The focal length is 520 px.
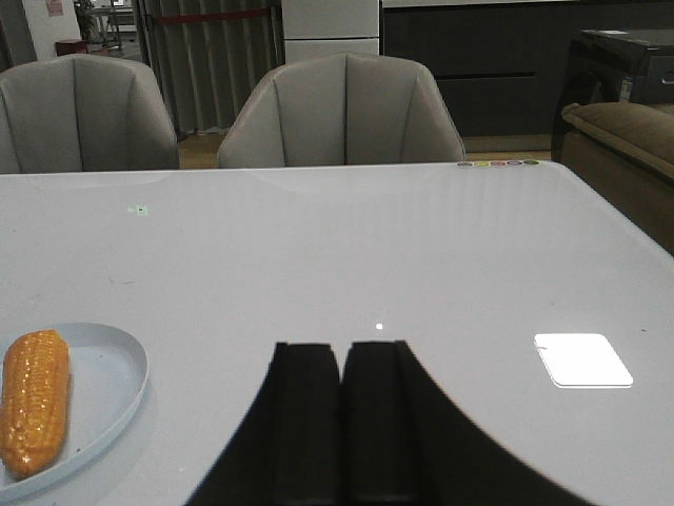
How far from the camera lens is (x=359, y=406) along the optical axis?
0.094m

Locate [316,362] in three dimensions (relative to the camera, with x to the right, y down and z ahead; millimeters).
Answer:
(-3, 25, 107)

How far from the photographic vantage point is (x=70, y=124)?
1191mm

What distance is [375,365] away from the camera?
0.106 metres

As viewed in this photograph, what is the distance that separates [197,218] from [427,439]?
2.241 ft

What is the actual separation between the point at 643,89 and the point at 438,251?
139.4cm

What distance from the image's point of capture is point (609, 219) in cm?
68.2

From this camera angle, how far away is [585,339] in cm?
45.9

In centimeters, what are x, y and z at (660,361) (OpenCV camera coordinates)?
(27.0, 9.9, 43.1)

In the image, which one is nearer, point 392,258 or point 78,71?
point 392,258

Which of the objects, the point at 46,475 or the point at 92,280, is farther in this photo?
the point at 92,280

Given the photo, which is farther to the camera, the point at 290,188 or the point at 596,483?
the point at 290,188

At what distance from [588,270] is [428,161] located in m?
0.460

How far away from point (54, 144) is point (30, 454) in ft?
3.350

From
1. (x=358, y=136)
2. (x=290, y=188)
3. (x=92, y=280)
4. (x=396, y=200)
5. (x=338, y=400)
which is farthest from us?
(x=358, y=136)

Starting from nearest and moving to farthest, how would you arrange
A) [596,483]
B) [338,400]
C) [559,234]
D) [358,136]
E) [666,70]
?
[338,400], [596,483], [559,234], [358,136], [666,70]

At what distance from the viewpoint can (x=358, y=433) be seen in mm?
87

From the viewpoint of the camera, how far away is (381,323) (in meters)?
0.490

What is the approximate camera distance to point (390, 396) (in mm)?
96

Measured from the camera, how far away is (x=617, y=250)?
1.988ft

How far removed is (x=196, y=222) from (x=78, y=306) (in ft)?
0.694

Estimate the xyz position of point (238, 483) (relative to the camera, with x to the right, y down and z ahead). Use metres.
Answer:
(-0.013, 0.033, 0.071)

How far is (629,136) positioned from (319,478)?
58.56 inches
